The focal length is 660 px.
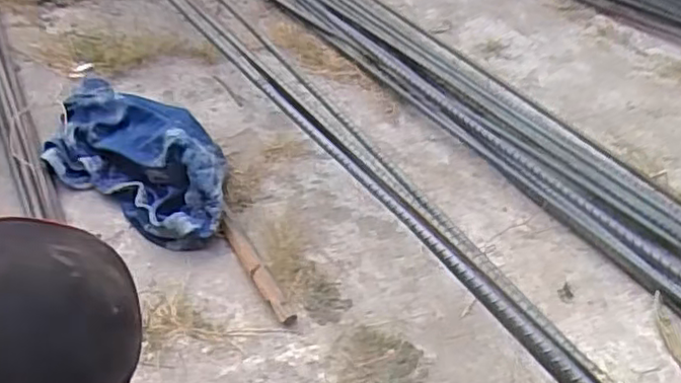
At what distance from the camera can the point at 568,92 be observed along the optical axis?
3.576ft

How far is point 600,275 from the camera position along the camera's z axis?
788 mm

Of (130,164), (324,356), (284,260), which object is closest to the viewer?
(324,356)

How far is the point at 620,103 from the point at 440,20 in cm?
37.1

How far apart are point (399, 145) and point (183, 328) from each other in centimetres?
42.0

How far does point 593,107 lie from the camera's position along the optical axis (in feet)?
3.46

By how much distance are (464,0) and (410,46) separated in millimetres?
234

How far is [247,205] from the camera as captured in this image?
2.874 ft

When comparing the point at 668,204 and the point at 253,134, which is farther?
the point at 253,134

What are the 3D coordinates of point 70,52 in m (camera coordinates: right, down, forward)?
(-0.491, -0.253, 1.197)

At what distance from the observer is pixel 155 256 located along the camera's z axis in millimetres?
813

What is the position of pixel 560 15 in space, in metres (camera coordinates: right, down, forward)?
(0.423, -0.337, 1.264)

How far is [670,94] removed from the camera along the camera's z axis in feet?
3.56

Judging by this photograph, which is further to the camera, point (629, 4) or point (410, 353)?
point (629, 4)

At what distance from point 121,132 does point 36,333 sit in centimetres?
65.9

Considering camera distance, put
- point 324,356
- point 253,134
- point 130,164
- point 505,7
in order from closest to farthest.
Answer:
point 324,356, point 130,164, point 253,134, point 505,7

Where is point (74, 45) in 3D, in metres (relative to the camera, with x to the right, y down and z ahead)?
(-0.492, -0.271, 1.219)

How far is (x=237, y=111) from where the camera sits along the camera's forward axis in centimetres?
105.3

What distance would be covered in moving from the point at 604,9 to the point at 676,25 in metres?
0.14

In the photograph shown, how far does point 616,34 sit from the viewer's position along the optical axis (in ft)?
3.98

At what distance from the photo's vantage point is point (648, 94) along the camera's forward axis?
42.43 inches

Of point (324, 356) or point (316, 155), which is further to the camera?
point (316, 155)

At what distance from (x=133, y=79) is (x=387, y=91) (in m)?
0.44
